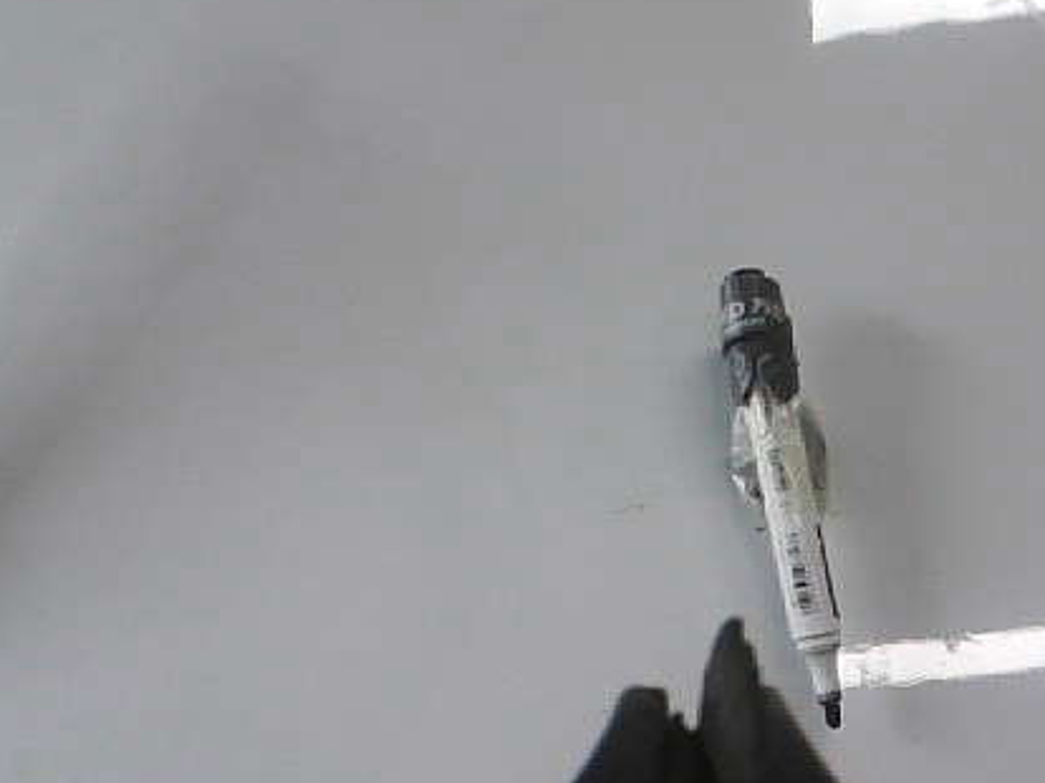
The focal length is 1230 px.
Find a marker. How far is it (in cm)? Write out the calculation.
Pixel: (758, 332)
Endpoints: (746, 272), (813, 686)
Span in the image = √((813 − 746)² + (686 − 272)²) = 419 px
Actual span ≈ 12.3 cm
Distance from the camera = focal length × actual span ÷ span in the image = 1230 × 12.3 ÷ 419 = 36.1 cm
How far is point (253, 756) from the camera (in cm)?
37.0
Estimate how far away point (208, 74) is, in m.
0.422
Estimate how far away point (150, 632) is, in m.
0.380
